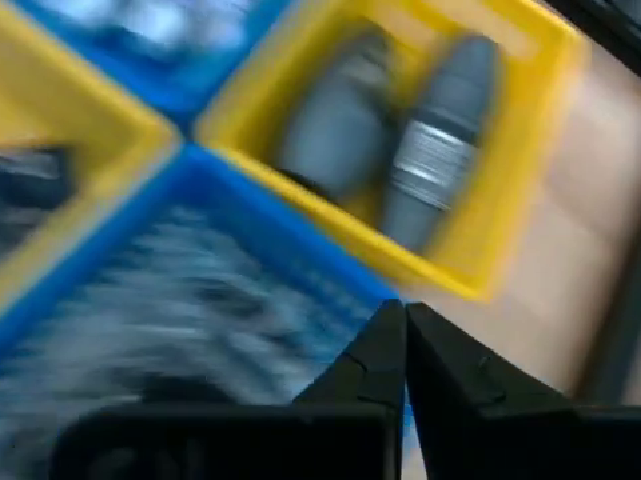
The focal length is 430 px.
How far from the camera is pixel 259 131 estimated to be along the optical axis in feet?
0.573

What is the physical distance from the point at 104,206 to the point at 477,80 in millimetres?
173

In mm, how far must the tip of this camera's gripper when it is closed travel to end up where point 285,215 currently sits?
64

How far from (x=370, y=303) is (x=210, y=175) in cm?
7.2

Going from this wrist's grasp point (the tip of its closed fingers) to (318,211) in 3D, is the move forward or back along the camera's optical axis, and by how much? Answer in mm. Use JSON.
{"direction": "forward", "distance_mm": 61}

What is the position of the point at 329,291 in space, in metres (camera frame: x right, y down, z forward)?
(0.004, 0.019, 0.162)

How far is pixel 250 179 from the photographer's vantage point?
15.8cm

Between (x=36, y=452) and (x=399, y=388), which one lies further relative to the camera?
(x=36, y=452)

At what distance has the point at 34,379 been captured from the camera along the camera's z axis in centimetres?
13.9

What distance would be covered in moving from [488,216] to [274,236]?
0.103 metres

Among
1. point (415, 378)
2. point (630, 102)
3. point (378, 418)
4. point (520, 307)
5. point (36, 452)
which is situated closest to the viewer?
point (378, 418)

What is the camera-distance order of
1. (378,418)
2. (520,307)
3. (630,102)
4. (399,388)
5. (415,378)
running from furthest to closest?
(630,102), (520,307), (415,378), (399,388), (378,418)

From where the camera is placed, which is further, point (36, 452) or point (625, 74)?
point (625, 74)

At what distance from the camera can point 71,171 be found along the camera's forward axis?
0.624 ft

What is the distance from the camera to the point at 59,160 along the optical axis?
19.2 centimetres

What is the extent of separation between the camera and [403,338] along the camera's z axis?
0.269ft

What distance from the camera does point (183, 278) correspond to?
0.157 meters

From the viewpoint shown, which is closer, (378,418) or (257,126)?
(378,418)

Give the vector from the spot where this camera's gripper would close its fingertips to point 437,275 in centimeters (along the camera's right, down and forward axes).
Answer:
(2.9, -0.5, 7.3)

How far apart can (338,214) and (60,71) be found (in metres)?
0.110

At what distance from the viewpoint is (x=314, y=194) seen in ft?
0.562

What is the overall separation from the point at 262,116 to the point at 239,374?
9.7 centimetres

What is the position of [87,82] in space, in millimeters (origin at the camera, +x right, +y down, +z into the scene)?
(-81, -55, 161)

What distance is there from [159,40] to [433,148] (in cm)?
13.3

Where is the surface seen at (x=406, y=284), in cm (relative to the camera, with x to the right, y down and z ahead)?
(3.7, 1.9, 18.3)

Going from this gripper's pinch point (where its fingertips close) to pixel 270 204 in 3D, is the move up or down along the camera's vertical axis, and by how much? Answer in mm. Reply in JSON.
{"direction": "up", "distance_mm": 32}

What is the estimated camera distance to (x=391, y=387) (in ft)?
0.207
